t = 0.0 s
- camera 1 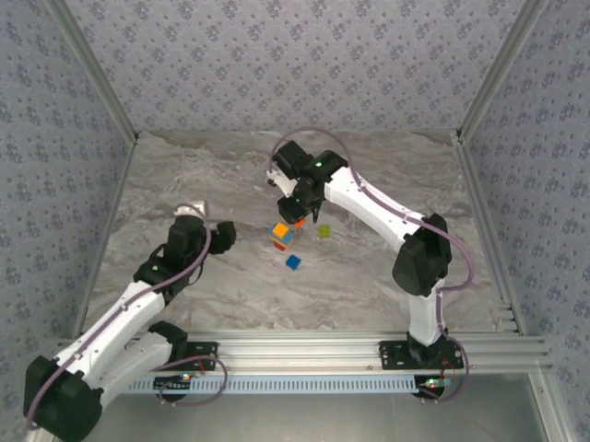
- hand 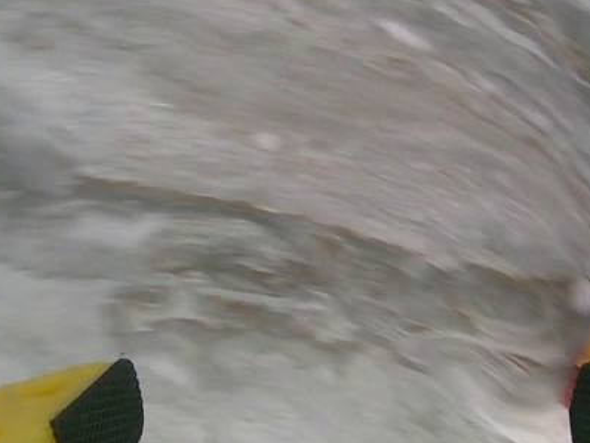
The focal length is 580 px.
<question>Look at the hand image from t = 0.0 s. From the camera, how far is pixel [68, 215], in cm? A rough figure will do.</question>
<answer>26</answer>
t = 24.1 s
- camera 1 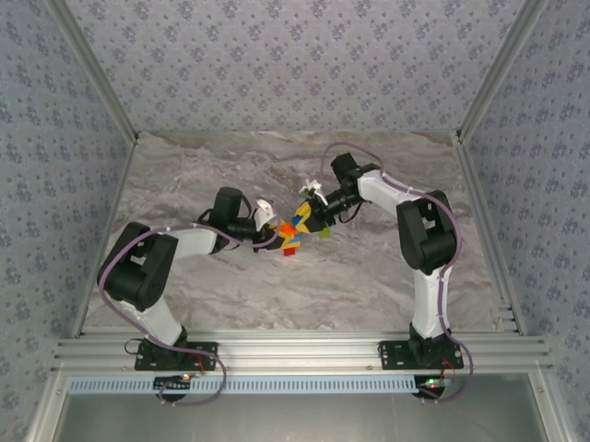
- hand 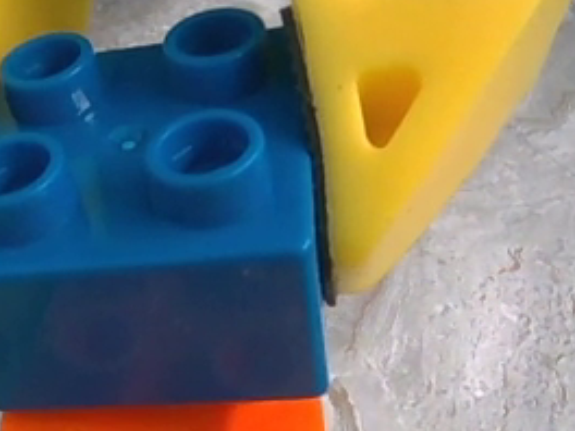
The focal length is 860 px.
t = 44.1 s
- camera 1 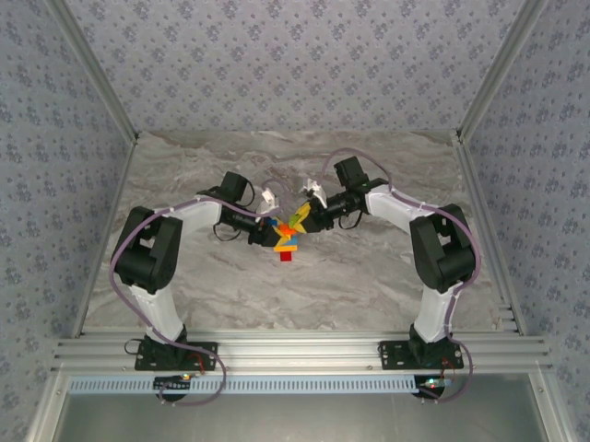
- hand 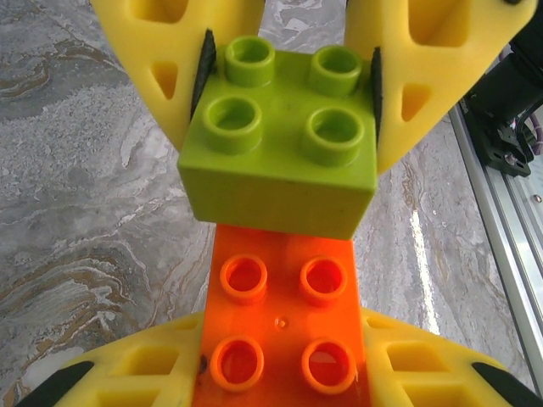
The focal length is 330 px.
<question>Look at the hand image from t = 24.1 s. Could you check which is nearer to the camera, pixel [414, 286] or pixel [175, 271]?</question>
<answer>pixel [175, 271]</answer>
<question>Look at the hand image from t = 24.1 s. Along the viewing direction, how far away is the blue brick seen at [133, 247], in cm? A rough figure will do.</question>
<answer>7</answer>
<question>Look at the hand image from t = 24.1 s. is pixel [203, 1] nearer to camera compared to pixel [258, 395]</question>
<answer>No.</answer>
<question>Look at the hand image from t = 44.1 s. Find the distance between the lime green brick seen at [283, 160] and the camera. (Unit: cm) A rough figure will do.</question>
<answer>5</answer>
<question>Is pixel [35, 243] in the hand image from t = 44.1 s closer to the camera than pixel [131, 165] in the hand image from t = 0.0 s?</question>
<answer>Yes.</answer>
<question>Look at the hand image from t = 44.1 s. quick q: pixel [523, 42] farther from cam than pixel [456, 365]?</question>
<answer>Yes.</answer>
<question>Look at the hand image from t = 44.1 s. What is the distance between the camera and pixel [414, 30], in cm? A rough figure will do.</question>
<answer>6</answer>
